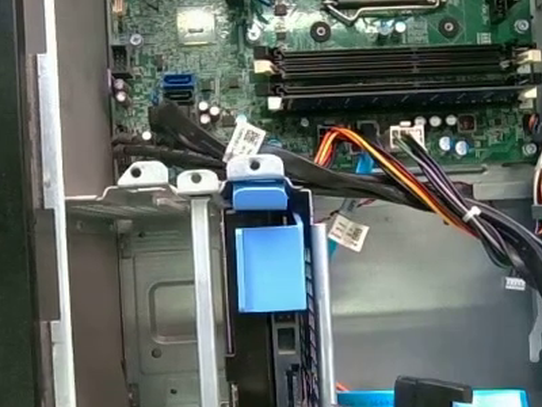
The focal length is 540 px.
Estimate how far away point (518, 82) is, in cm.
29.7
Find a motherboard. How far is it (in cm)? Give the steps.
Position in the image: (293, 18)
Edge pixels: (109, 33), (531, 33)
Apparent span = 531 − 109 = 422 px
Real span ≈ 24.4 cm
Depth = focal length × real span / apparent span = 540 × 24.4 / 422 = 31.2 cm
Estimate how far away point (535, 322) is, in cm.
26.6
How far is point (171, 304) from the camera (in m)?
0.315
